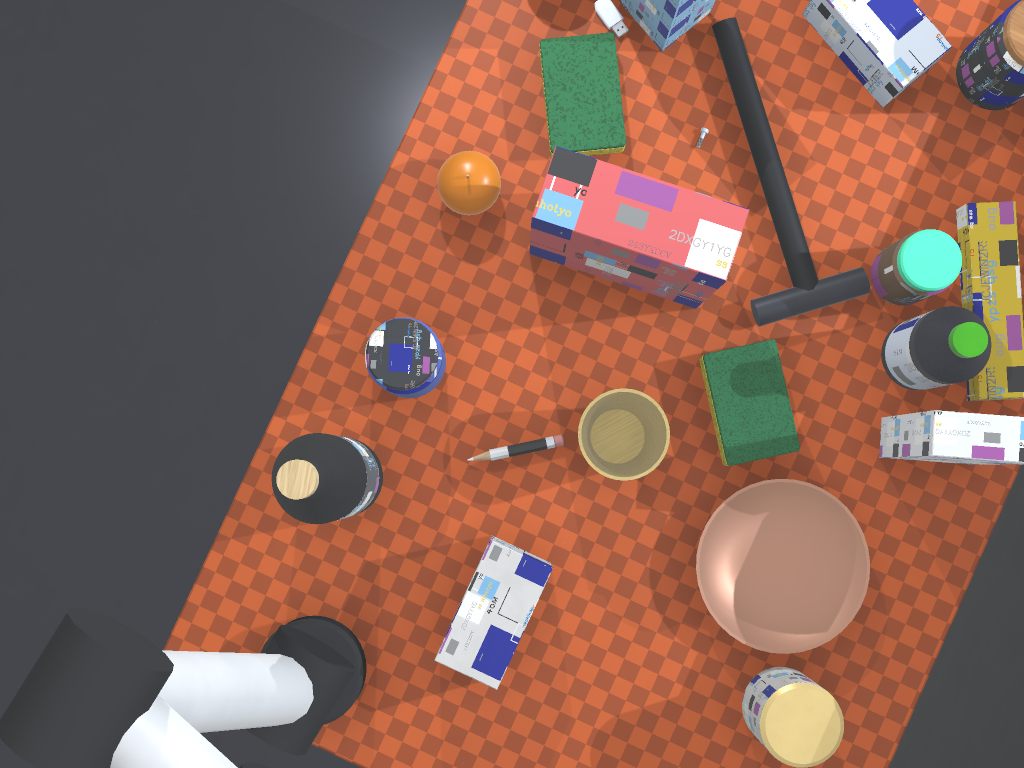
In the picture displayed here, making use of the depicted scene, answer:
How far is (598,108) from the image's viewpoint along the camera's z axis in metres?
1.386

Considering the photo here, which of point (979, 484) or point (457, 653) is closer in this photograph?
point (457, 653)

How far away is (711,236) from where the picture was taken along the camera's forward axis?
120.3 cm

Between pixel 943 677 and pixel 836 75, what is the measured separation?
2.957ft

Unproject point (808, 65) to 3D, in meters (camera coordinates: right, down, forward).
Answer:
(0.289, -0.311, 1.418)

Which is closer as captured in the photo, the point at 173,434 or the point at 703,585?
the point at 703,585

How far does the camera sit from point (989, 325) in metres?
1.367

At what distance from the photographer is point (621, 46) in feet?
4.658

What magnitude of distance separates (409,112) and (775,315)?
1.097m

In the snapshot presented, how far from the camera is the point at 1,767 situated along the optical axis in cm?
226.8

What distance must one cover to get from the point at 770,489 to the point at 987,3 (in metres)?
0.523

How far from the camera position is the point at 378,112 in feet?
7.632

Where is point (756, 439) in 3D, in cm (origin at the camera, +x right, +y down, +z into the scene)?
(22.9, 5.2, 136.3)

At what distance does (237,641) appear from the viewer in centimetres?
138.8

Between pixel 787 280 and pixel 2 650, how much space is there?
1471 mm

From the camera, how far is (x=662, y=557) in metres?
1.391
